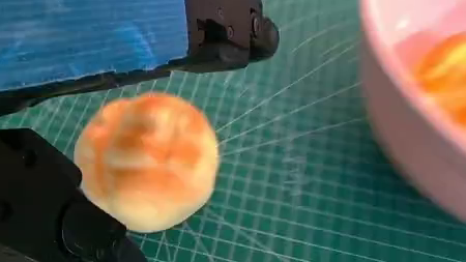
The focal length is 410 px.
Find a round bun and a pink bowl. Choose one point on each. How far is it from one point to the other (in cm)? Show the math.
Round bun: pixel (148, 159), depth ≈ 19.7 cm
Pink bowl: pixel (438, 78), depth ≈ 20.7 cm
Gap in the image plane ≈ 15.3 cm
Depth gap = 20.7 − 19.7 = 1.0 cm
Total distance = √(gap in the image plane² + depth gap²) = √(15.3² + 1.0²) = 15.3 cm
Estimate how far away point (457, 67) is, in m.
0.205
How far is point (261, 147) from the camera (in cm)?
24.9
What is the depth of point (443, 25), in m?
0.256
